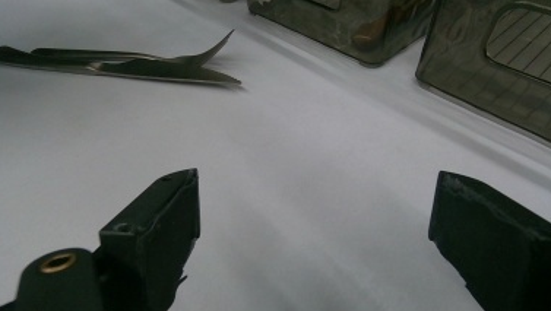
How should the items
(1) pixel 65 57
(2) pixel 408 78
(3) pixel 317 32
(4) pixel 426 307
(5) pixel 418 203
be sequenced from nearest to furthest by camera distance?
(4) pixel 426 307
(5) pixel 418 203
(2) pixel 408 78
(3) pixel 317 32
(1) pixel 65 57

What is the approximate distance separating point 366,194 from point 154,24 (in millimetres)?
264

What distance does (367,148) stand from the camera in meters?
0.178

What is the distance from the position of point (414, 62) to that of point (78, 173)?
233 millimetres

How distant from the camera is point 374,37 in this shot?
0.212 metres

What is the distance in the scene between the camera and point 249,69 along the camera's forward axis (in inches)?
9.50

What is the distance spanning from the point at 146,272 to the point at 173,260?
13mm

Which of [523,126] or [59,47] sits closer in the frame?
[523,126]

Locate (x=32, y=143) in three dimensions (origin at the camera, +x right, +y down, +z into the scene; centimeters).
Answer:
(-15.7, -0.7, 20.8)

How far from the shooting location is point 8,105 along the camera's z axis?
23.8cm

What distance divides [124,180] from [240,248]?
82mm

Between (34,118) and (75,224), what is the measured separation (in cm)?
10.9

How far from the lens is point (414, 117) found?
0.629 feet

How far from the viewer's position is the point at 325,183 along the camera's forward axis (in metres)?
0.165

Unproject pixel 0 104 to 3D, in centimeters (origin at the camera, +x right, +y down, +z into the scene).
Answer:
(-20.3, -3.8, 24.0)

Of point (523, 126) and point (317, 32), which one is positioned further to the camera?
point (317, 32)

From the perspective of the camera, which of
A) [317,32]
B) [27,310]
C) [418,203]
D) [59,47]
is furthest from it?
[59,47]

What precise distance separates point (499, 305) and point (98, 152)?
207mm

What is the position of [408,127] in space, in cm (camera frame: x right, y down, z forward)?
(7.9, -1.6, 18.6)

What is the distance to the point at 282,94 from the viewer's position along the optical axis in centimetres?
21.8

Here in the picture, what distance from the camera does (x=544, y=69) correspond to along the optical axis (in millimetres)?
207

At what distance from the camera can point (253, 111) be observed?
0.684ft

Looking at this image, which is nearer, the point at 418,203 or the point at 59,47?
the point at 418,203
